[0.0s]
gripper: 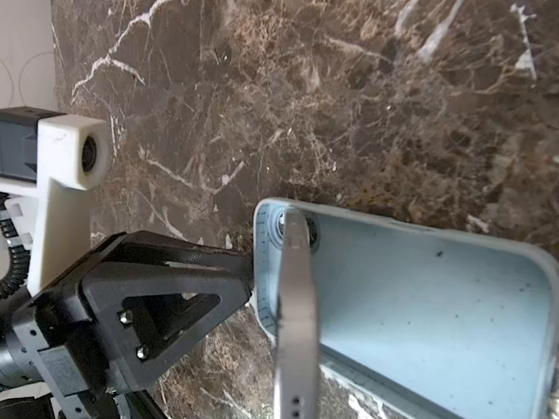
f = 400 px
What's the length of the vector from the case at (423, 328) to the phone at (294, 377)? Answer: 105 mm
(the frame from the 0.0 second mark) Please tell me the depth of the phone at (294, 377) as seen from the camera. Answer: 69 mm
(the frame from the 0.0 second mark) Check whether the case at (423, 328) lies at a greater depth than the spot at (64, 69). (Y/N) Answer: N
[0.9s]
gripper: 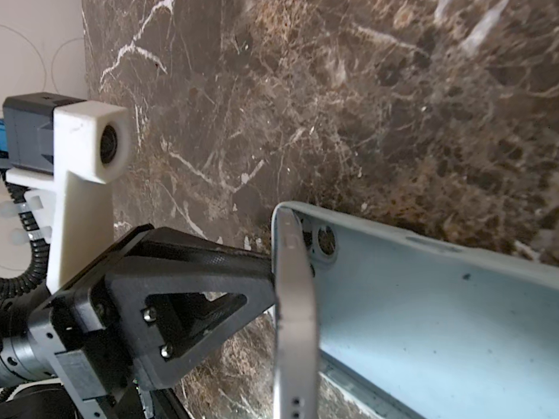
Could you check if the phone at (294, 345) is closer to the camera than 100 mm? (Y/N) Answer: Y
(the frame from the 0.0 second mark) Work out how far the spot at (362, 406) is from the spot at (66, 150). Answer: 182 mm
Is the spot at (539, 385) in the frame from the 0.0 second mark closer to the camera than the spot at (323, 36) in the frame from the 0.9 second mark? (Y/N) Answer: Y
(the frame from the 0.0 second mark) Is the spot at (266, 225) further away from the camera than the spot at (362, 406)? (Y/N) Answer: Y
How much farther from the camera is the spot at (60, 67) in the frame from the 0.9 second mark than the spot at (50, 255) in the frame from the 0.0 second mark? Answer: 404 mm
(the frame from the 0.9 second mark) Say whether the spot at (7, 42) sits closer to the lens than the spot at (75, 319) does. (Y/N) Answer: N
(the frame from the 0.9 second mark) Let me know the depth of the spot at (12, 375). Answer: 225 mm
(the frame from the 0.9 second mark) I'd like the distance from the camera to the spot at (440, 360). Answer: 137 mm
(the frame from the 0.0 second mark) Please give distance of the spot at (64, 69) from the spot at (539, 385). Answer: 590 mm
